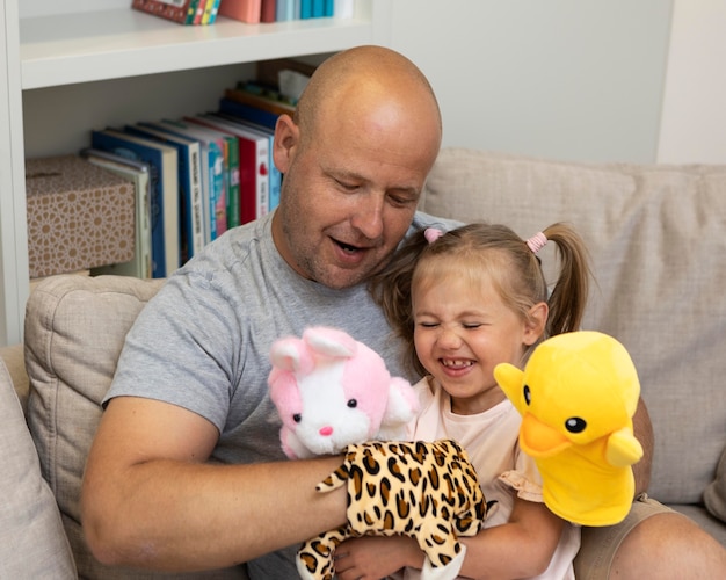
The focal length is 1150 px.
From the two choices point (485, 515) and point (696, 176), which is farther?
point (696, 176)

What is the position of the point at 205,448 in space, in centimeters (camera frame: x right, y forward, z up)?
(-21, 151, -21)

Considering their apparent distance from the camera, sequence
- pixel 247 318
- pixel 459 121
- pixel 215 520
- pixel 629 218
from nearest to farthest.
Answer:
pixel 215 520 < pixel 247 318 < pixel 629 218 < pixel 459 121

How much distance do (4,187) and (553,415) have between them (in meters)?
1.03

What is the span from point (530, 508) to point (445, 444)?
14 centimetres

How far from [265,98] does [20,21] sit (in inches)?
21.1

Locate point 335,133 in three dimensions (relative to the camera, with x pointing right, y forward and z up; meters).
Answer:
(-0.04, 1.62, 0.22)

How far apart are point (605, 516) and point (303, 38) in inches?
45.9

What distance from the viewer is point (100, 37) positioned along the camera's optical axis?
205cm

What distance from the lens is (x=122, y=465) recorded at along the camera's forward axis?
1.42 meters

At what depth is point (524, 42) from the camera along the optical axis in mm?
2494

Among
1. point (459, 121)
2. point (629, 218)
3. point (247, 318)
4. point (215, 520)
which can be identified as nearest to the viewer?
point (215, 520)

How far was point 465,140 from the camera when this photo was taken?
2.48m

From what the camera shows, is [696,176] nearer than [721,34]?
Yes

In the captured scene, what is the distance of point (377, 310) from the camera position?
173cm

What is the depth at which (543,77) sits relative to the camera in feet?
8.38

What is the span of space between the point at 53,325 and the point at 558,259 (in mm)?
830

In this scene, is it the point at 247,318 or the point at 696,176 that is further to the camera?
the point at 696,176

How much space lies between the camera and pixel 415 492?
1.36 meters

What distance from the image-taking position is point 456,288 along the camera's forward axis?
5.12 ft

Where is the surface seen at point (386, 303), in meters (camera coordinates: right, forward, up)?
(0.04, 1.72, -0.02)

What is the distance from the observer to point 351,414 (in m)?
1.33

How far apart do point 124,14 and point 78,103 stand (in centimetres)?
20
